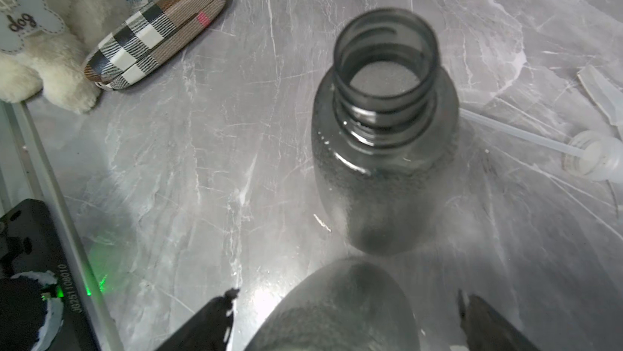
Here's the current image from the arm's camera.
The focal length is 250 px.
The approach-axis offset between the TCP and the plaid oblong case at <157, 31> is twenty-two centimetres.
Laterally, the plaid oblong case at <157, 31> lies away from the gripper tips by eighteen centimetres to the left.
